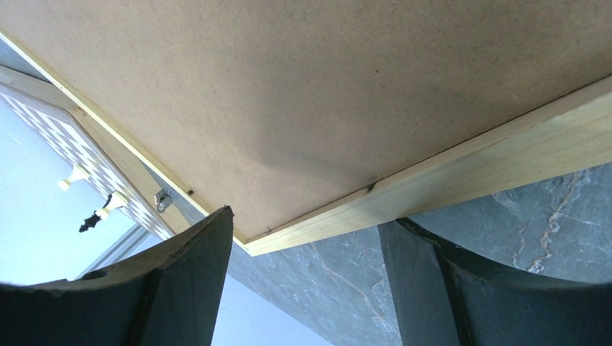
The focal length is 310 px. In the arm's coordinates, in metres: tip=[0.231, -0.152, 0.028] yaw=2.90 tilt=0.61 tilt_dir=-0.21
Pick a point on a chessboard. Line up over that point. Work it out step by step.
Chessboard: at (58, 118)
Going straight down, the gripper lands at: (322, 193)
Gap right in the picture: about -0.297 m
Gap up in the picture: about -0.081 m (measured in the arm's xy plane; from this camera angle, the point appears above the landing spot)
Picture right, in the arm's axes = (cos(yaw), sin(yaw)) = (cos(2.90), sin(2.90)) = (-0.971, 0.239)
Picture up, in the arm's axes = (-sin(yaw), cos(yaw)) = (-0.239, -0.971)
Move = gap right * picture right + gap up * picture up = -0.297 * (-0.971, 0.239) + (-0.081) * (-0.239, -0.971) = (0.308, 0.008) m
Target = tip + move = (0.231, -0.152) + (0.308, 0.008) = (0.539, -0.144) m
Distance to move = sqrt(0.308^2 + 0.008^2) = 0.308 m
Lined up before the move (within 0.02 m)? 0.308 >= 0.02, so no
